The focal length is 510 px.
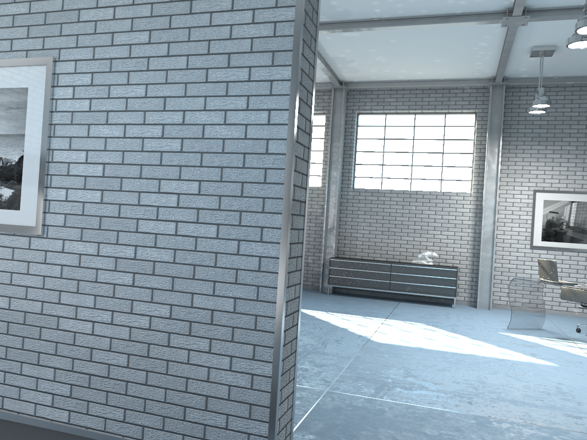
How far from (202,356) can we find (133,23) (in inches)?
70.9

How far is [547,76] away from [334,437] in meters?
7.76

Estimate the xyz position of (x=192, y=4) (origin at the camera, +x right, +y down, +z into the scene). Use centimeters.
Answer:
(-52, -111, 263)

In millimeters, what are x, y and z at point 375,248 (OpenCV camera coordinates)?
(1541, 535, 9589)

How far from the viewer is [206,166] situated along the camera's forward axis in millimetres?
2581

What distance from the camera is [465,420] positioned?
3.44 m

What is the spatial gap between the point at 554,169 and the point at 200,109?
7852 millimetres

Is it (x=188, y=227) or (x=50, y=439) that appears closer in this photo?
(x=50, y=439)

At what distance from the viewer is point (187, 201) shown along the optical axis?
103 inches

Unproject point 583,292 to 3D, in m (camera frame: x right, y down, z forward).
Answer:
(3.34, 0.84, 5.87)

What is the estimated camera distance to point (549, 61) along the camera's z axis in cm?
779

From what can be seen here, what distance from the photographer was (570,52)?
7.38 metres

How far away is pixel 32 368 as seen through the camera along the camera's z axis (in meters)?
2.88

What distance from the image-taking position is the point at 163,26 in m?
2.68

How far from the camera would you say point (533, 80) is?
340 inches

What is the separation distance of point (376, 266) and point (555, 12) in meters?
4.75

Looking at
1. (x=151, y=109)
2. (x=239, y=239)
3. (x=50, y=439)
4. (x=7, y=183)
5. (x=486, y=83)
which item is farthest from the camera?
(x=486, y=83)

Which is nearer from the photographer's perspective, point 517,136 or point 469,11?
point 469,11

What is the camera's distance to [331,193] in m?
9.65

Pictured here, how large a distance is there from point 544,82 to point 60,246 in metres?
8.32

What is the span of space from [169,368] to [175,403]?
0.60 feet

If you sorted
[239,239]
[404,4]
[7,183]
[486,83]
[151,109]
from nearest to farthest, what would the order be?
1. [239,239]
2. [151,109]
3. [7,183]
4. [404,4]
5. [486,83]
